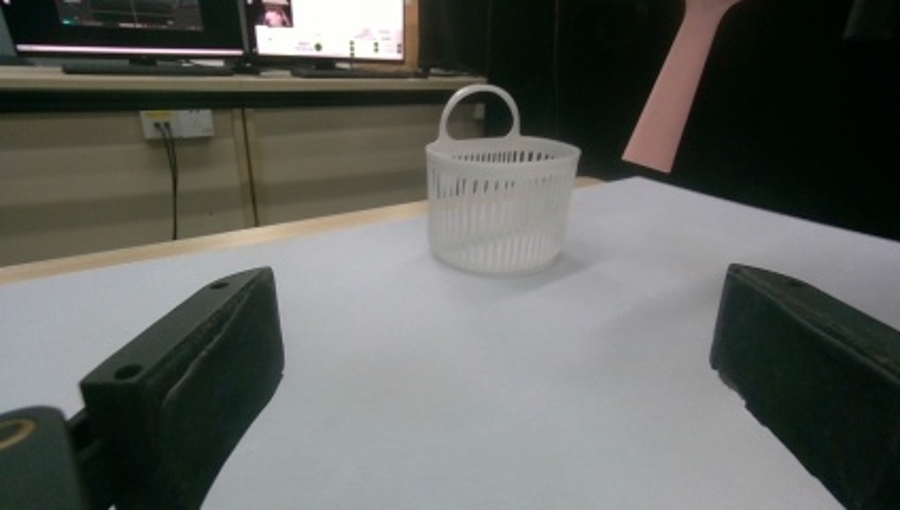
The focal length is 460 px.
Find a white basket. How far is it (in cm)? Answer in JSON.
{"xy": [502, 179], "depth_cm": 33.8}
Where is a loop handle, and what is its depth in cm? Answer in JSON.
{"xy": [474, 90], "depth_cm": 39.5}
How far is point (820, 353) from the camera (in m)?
0.068
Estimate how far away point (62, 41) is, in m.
1.344
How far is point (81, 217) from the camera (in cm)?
122.0
